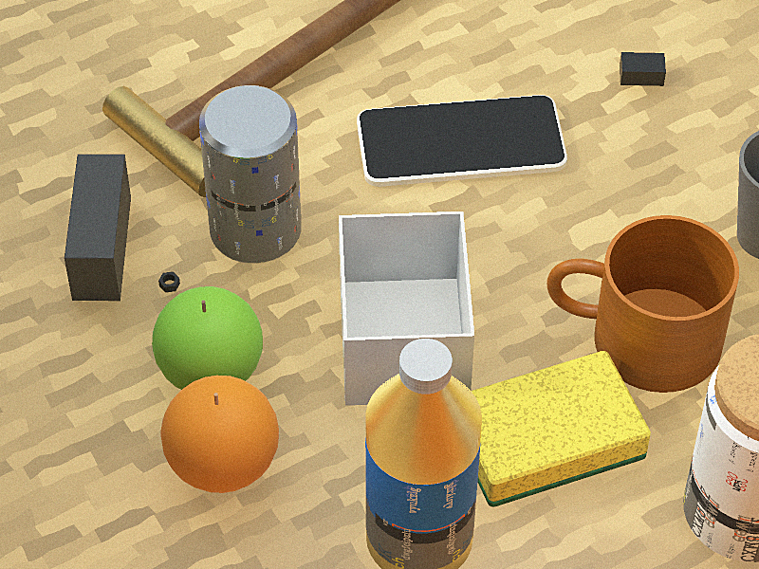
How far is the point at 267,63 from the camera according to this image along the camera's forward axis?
1.559 metres

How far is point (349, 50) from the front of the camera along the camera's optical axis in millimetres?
1602

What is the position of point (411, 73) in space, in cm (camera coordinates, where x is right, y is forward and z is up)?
(2.4, 158.8, 16.2)

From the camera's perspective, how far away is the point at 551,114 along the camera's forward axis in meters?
1.551

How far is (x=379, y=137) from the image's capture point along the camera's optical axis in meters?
1.536

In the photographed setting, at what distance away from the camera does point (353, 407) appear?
4.588 ft

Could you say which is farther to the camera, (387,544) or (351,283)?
(351,283)

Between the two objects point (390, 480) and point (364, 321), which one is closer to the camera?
point (390, 480)

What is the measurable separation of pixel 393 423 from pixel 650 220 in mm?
285

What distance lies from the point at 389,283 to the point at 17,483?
29.5cm

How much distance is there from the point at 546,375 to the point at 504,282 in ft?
0.357

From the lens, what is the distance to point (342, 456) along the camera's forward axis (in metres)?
1.374

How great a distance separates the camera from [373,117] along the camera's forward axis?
1.549m

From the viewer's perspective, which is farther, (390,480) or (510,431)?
(510,431)

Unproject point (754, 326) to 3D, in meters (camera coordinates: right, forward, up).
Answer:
(0.261, 1.441, -0.029)

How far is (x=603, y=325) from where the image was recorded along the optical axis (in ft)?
4.580

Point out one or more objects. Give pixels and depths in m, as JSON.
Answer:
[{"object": "hammer", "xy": [261, 71], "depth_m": 1.555}, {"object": "bottle", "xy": [421, 463], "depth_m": 1.207}]

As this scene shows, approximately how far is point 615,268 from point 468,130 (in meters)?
0.191
